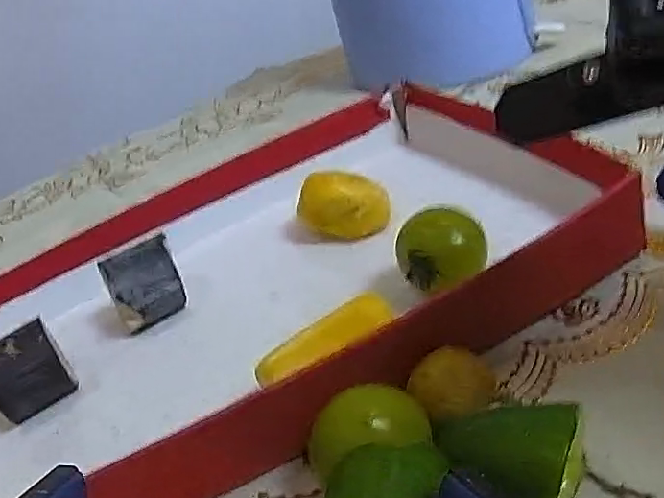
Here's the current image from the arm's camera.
100 millimetres: is the small round yellow fruit at (342, 202) wider than that?
[a] Yes
[b] No
-> [b]
Depth-wise, the green round fruit at (442, 246) or the small round yellow fruit at (342, 202): which comes first?
[a] the green round fruit
[b] the small round yellow fruit
-> [a]
